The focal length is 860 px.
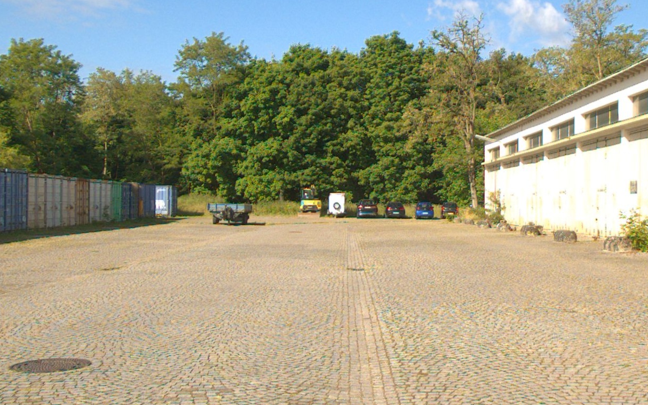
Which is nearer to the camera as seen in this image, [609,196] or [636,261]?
[636,261]

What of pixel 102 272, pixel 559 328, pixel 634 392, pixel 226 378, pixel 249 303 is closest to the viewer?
pixel 634 392

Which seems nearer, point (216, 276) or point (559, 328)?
point (559, 328)

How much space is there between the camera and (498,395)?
6858mm

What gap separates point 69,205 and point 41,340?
1447 inches

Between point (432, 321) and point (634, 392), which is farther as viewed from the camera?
point (432, 321)

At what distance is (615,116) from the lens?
3127 centimetres

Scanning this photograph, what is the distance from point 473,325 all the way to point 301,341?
2344 mm

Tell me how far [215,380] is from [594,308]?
6.30 metres

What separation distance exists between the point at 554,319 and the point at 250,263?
484 inches

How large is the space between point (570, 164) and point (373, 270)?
19690mm

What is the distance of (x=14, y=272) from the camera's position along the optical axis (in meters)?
20.0

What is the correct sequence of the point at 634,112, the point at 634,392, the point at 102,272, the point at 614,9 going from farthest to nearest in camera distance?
the point at 614,9
the point at 634,112
the point at 102,272
the point at 634,392

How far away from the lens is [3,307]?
44.4 feet

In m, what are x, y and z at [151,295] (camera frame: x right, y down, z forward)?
(-2.90, 1.49, 14.65)

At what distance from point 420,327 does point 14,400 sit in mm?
5287

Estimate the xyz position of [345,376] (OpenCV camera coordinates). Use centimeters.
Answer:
(20, 153, 798)

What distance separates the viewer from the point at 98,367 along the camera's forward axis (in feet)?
26.8

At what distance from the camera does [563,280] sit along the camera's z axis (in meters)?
15.8

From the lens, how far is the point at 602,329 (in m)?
9.84

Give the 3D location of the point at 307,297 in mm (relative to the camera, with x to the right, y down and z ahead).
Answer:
(-272, 1524, 14548)

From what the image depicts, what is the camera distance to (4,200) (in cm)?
3635

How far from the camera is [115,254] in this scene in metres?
27.4
